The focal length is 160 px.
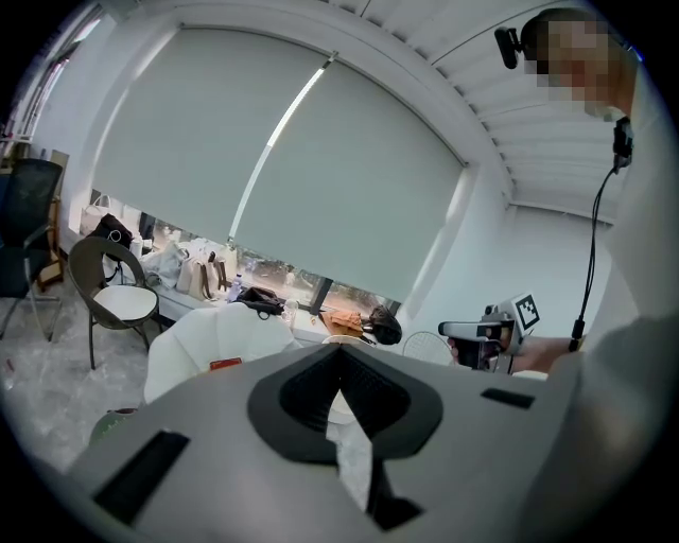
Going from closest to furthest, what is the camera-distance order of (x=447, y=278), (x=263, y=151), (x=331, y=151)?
(x=263, y=151) → (x=331, y=151) → (x=447, y=278)

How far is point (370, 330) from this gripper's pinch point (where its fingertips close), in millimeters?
1544

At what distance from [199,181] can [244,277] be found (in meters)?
0.913

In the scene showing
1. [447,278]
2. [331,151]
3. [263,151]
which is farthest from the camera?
[447,278]

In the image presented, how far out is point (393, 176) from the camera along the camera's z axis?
1194 mm

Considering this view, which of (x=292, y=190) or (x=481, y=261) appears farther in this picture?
(x=481, y=261)

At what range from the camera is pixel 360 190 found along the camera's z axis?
1156mm

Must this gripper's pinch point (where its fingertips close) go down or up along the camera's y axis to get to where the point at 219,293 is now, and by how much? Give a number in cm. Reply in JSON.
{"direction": "down", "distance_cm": 12.3}

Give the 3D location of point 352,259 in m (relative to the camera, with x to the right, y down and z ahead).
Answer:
(0.135, -0.069, 1.310)

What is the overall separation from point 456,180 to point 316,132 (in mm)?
1566

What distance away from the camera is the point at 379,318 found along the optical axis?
139.7 cm

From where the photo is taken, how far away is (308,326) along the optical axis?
122.3 centimetres

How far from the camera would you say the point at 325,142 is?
3.202ft

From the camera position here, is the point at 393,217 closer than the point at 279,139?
No

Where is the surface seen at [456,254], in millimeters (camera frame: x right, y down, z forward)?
(1233, -140, 1404)

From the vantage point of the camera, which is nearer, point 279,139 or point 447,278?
point 279,139

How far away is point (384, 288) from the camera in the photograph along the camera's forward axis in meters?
1.505

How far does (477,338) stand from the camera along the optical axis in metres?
0.208

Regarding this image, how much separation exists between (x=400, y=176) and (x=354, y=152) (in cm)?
45.3

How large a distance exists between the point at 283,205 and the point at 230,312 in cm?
76.7

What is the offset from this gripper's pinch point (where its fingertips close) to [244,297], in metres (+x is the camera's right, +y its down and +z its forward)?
(-0.584, 0.135, 0.801)

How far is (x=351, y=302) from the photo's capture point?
1728 millimetres

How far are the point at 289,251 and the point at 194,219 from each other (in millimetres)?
729

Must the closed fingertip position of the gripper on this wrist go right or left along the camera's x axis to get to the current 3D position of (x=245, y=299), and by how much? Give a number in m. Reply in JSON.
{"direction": "left", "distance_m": 0.577}

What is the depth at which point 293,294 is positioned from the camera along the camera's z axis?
4.815ft

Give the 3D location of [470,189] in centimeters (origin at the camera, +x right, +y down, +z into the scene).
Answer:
(143.5, -84.1, 130.3)

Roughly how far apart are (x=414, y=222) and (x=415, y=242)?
0.198 m
